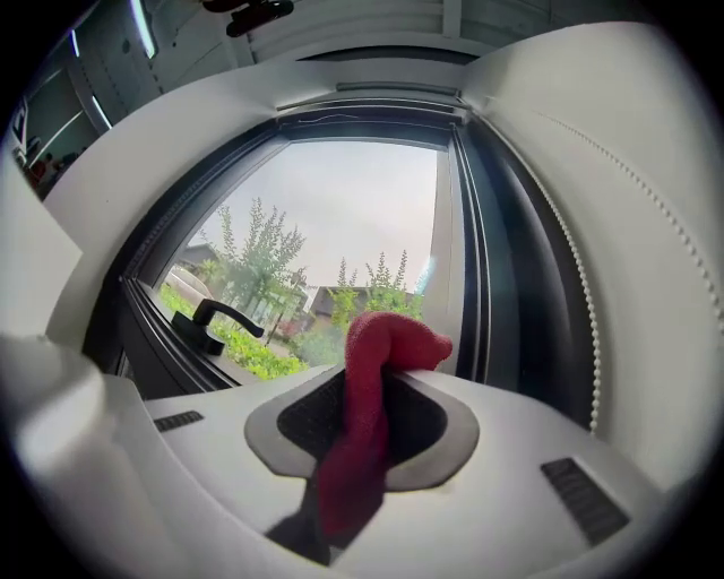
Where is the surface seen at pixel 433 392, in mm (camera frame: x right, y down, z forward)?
(30, 47, 64)

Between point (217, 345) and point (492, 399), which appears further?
point (217, 345)

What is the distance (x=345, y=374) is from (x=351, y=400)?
0.051 feet

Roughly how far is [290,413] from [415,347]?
0.251 ft

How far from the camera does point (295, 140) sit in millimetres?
581

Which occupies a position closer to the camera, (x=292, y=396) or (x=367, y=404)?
(x=292, y=396)

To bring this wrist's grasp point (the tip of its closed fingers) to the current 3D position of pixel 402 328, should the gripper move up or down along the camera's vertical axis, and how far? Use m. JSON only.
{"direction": "up", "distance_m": 0.026}

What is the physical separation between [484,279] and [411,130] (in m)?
0.576

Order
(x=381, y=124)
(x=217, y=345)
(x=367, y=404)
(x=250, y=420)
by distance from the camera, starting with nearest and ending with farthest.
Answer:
(x=250, y=420) < (x=367, y=404) < (x=217, y=345) < (x=381, y=124)

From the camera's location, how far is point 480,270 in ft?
0.520

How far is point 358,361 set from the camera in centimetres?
9.3

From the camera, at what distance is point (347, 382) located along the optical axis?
0.292ft

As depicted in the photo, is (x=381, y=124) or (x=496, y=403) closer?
(x=496, y=403)

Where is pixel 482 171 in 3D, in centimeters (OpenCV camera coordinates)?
(19.5, -18.7, 22.0)

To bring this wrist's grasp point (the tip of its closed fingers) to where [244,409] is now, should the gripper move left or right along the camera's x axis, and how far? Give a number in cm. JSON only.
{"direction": "left", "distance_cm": 3.5}

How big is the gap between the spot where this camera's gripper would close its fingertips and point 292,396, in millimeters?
53

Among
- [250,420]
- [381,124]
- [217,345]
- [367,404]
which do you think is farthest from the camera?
[381,124]

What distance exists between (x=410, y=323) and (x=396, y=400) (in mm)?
45

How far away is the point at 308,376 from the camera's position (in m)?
0.080

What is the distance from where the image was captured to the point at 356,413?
84 millimetres

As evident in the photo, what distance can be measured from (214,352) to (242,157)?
2.007ft

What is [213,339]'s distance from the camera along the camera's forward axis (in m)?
0.167

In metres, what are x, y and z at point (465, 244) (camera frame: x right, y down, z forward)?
(0.126, -0.049, 0.194)

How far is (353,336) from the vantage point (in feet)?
0.324

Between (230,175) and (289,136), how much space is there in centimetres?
32.9

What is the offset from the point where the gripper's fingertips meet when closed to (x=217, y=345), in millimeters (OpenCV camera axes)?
(-178, 25, 62)

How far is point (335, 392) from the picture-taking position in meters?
0.082
